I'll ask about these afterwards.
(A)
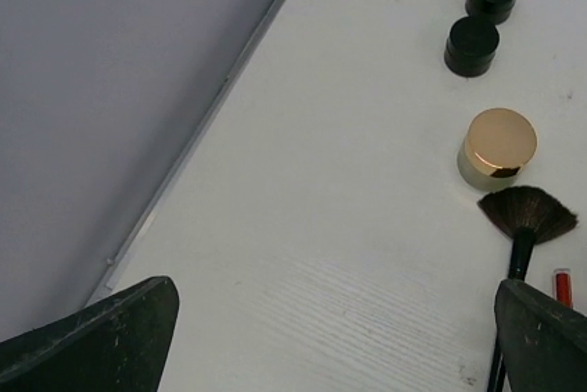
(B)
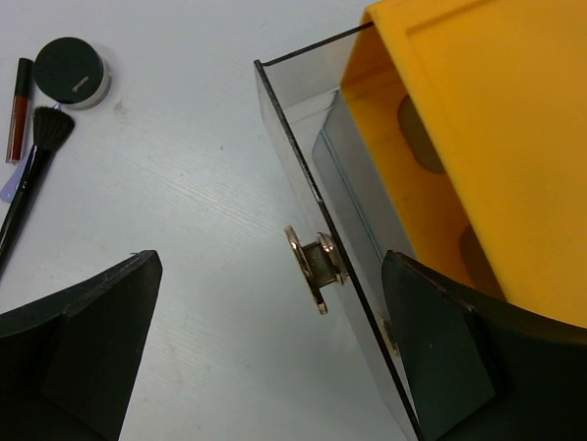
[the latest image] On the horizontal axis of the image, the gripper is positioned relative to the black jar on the right.
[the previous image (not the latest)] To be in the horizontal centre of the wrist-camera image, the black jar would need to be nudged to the left.
